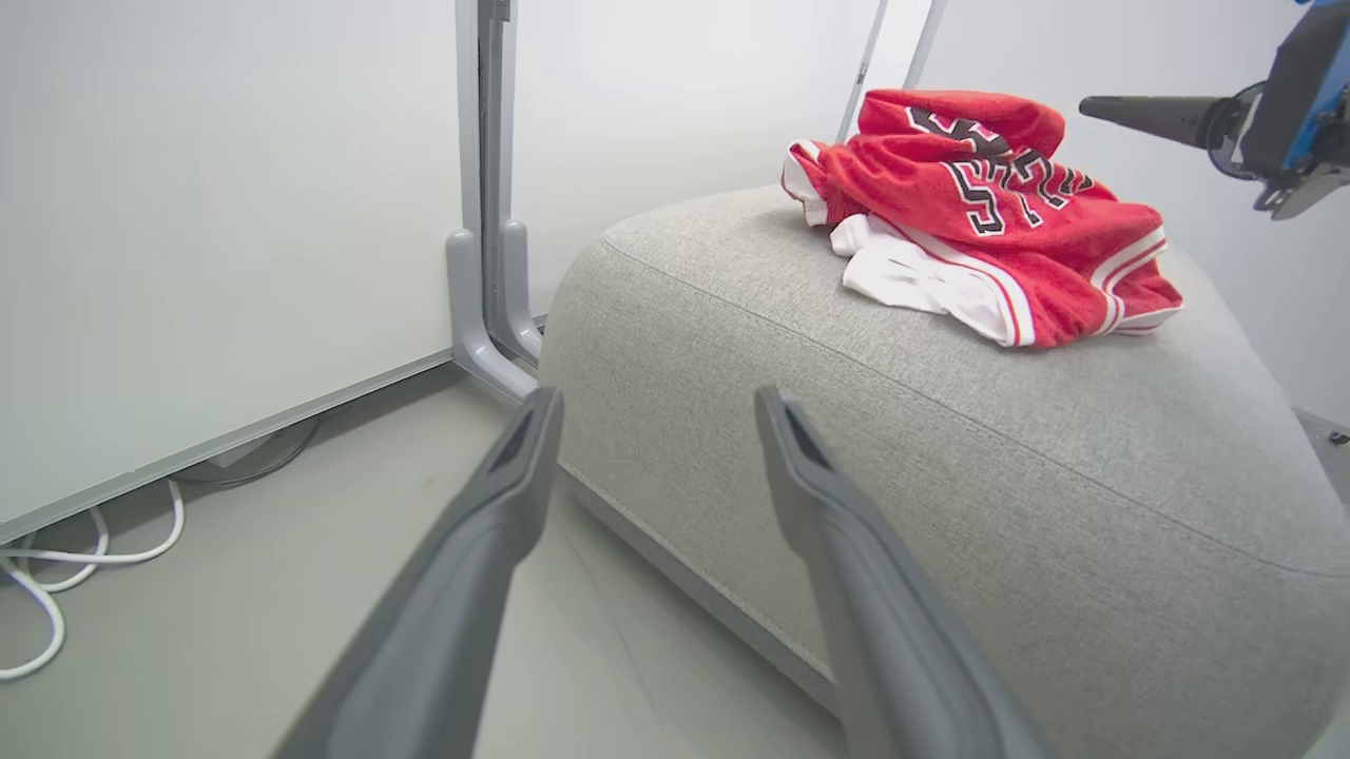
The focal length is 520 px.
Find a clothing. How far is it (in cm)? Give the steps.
Pixel: (991, 211)
Edges: (791, 144), (1161, 273)
Size in pixels = sqrt((1161 - 791)^2 + (273 - 144)^2) = 392 px
Actual size: about 27.5 cm
Depth = focal length * actual size / size in pixels = 520 * 27.5 / 392 = 36.5 cm
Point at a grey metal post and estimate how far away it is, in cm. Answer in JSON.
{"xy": [486, 211], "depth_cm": 64.9}
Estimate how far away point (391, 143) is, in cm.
50.9
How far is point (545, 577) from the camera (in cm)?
52.0
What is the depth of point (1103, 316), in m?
0.305
